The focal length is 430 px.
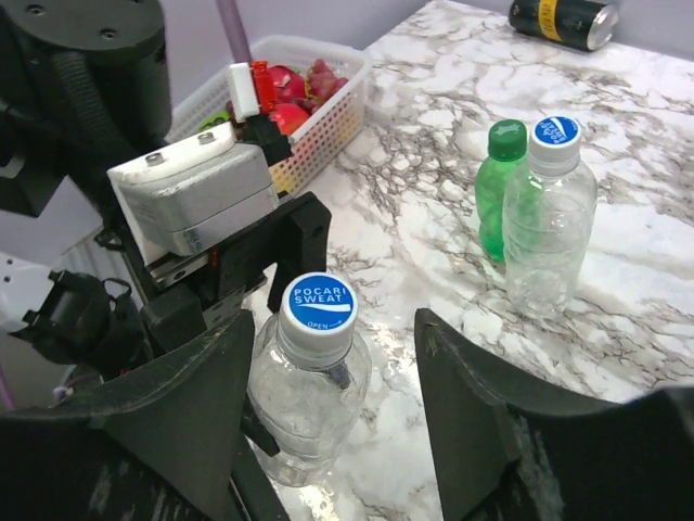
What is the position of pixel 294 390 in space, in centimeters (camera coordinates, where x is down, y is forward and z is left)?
(5.5, 18.5, 2.4)

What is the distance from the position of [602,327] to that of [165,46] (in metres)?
0.407

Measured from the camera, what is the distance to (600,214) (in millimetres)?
455

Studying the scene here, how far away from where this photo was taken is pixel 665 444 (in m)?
0.034

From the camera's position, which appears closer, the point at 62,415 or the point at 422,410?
the point at 62,415

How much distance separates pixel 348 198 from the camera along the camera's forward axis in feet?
1.919

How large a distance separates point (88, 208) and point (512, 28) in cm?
76.3

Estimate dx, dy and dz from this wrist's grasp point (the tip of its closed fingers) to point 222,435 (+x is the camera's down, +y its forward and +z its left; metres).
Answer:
(0.025, -0.040, 0.027)

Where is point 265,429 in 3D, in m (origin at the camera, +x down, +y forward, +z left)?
(0.088, 0.224, 0.045)

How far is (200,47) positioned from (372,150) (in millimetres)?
324

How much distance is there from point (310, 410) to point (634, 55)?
0.656 metres

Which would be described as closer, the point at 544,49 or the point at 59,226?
the point at 544,49

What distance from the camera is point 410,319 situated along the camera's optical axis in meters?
0.456

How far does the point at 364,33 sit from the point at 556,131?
0.675m

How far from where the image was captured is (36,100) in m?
0.185

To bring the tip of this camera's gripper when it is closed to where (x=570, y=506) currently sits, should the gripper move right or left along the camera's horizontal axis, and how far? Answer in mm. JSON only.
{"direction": "right", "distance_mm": 32}

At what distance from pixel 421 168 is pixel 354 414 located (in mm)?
440

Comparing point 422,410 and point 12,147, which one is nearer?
point 12,147

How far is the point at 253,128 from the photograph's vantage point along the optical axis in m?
0.159

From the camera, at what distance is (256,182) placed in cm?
14.7

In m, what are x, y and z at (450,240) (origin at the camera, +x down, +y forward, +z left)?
(-0.026, 0.496, -0.117)

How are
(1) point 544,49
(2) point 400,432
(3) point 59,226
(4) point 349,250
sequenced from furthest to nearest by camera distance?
(3) point 59,226 → (1) point 544,49 → (4) point 349,250 → (2) point 400,432

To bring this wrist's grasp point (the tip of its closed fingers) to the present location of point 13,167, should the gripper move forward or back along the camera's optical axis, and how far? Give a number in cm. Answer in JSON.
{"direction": "forward", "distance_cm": 6.0}

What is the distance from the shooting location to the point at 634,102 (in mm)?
526

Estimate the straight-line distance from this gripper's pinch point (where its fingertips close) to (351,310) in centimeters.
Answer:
1.3

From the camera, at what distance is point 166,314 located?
0.168 meters

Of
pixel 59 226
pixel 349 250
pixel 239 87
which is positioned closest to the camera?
pixel 239 87
